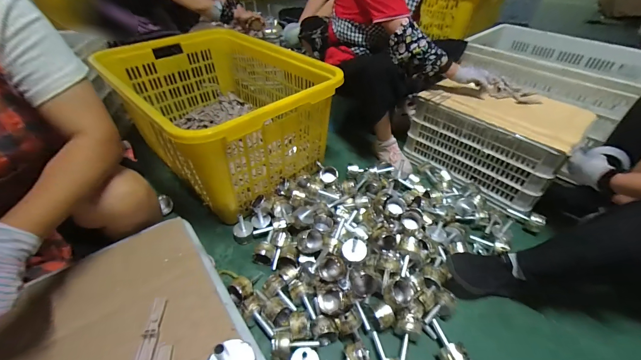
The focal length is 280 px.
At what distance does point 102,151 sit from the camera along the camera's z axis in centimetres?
49.0

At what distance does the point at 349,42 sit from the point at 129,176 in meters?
0.95

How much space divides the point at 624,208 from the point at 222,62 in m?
1.53

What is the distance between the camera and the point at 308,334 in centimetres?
66.3

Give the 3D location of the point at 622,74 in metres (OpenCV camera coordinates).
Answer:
(1.294, -0.453, 1.199)

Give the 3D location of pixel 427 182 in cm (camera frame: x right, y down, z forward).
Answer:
(43.7, 1.1, 114.7)

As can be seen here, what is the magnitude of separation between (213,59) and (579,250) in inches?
60.83

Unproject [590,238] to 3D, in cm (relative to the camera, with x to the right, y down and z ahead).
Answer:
(65.9, 14.3, 68.4)

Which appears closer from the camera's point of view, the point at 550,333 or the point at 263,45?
the point at 550,333

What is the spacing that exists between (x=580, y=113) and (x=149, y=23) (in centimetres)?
191.1

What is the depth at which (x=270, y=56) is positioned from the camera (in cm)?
113.9

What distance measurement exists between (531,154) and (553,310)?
455 millimetres

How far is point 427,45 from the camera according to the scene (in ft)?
3.18

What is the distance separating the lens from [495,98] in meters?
1.05

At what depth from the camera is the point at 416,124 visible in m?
1.14

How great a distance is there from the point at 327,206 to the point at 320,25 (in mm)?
945

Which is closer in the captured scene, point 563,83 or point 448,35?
point 563,83

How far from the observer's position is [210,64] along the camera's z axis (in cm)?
136.5

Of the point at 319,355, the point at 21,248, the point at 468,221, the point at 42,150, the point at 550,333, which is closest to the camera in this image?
the point at 21,248

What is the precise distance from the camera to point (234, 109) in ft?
4.68

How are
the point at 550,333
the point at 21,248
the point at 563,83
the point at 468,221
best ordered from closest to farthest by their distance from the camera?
1. the point at 21,248
2. the point at 550,333
3. the point at 468,221
4. the point at 563,83

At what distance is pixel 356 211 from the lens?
854 millimetres

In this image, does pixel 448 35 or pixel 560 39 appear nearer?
pixel 560 39
